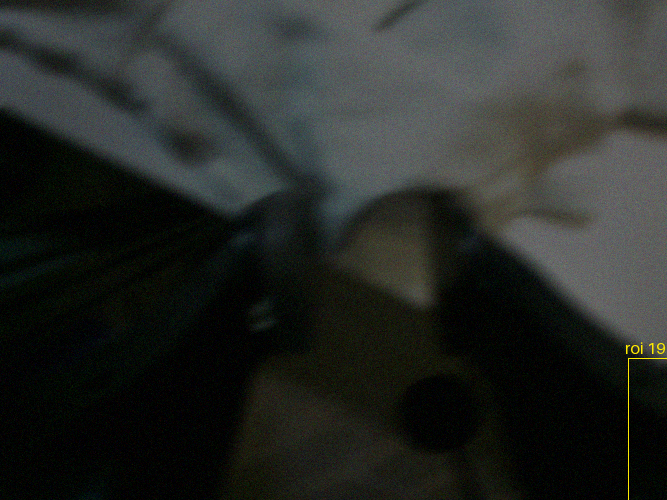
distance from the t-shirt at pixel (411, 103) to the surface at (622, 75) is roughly 0.097 m
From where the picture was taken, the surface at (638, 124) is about 0.155 m away.
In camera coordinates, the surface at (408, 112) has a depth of 0.136 m.
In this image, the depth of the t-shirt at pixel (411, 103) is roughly 0.136 m.
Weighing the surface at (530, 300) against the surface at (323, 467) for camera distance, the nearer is the surface at (530, 300).
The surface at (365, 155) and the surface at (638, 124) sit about 0.127 m from each other.
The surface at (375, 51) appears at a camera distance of 0.137 m.
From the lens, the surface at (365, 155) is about 0.136 m away.
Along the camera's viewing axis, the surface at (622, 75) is 0.148 m out.
